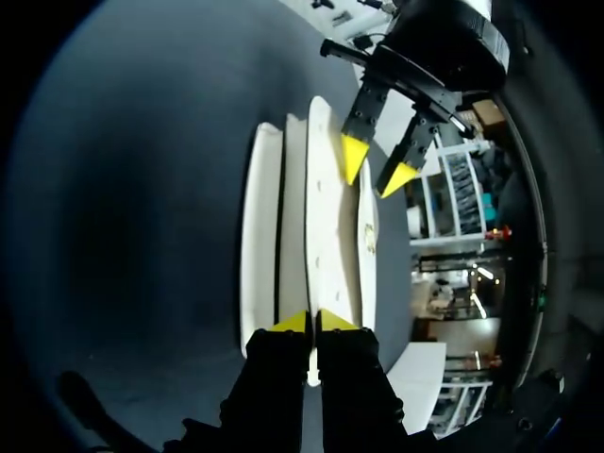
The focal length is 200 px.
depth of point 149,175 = 8.7 cm
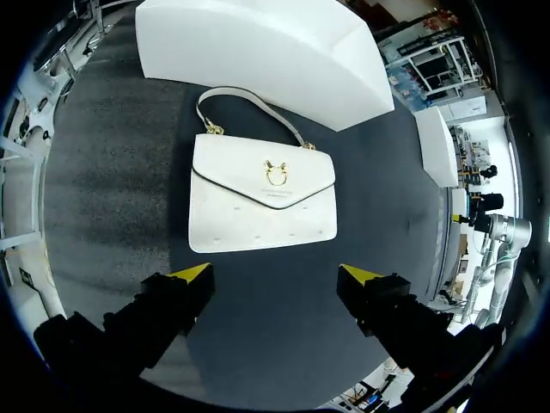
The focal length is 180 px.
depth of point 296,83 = 21.3 cm
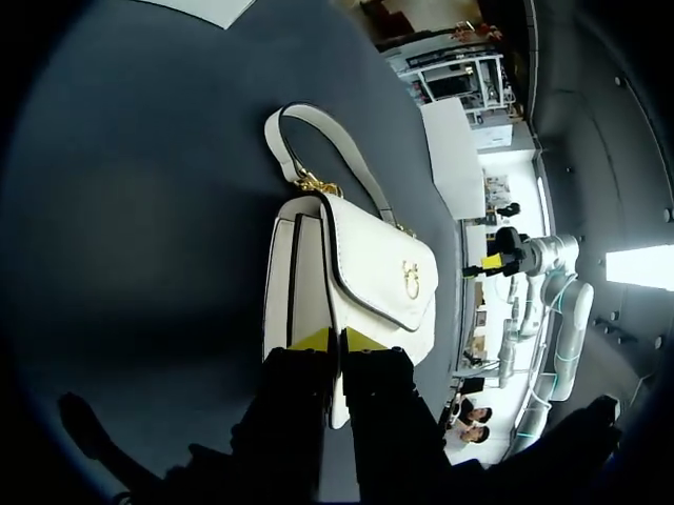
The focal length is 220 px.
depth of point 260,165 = 13.9 cm
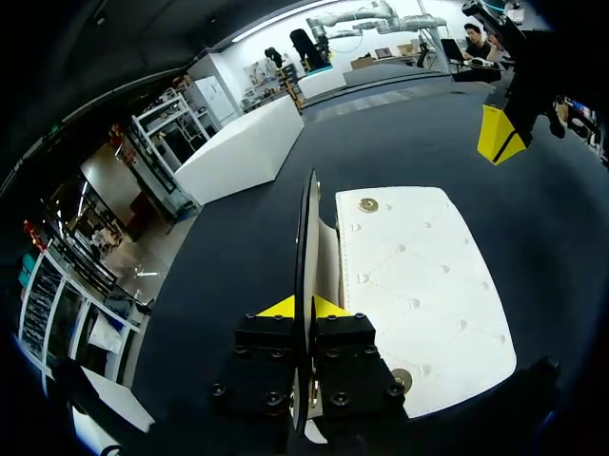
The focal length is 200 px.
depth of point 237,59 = 383.4 cm
